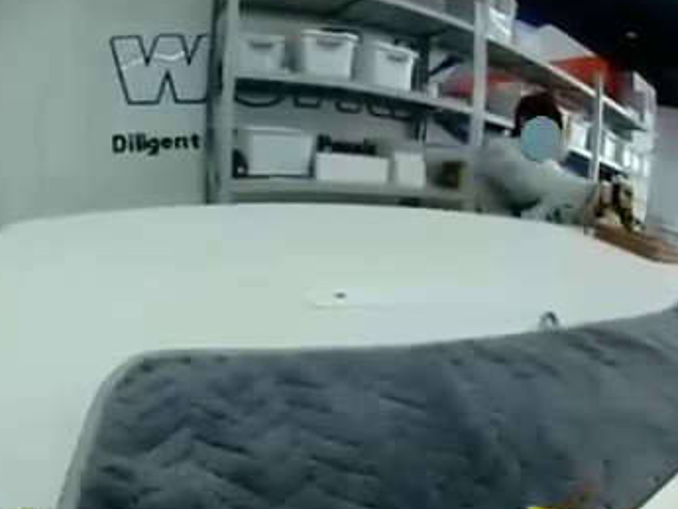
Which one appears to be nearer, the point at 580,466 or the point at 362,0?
the point at 580,466

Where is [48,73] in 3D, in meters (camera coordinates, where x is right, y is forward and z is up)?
(-1.578, 1.820, 1.148)

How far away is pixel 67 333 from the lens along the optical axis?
257 mm

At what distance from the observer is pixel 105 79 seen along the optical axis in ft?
6.614

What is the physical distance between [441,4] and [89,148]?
9.099ft

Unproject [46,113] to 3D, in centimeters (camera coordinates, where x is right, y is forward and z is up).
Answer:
(-160.6, 187.8, 91.2)

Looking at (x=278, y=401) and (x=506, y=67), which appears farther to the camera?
(x=506, y=67)

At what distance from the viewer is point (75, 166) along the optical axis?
2.057 metres

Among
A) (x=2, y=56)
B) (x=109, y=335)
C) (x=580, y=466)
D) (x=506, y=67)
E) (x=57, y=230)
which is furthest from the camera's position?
(x=506, y=67)

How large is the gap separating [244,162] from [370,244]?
1752 millimetres

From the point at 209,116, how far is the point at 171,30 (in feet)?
2.033

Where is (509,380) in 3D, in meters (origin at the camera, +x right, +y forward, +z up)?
(0.108, 0.236, -0.072)

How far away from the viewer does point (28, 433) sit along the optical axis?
14.8 centimetres

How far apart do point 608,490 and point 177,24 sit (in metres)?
2.716

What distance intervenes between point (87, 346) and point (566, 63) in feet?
16.104

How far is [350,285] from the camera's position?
1.360 feet

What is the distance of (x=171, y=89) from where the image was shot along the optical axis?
7.307 ft

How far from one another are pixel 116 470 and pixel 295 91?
105.59 inches

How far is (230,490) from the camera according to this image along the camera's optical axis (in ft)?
0.420

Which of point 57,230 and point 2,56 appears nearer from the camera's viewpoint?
point 57,230

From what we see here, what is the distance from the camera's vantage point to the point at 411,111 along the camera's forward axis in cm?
293.8

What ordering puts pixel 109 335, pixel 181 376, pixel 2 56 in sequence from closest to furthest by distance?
pixel 181 376 < pixel 109 335 < pixel 2 56

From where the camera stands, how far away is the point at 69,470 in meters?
0.130
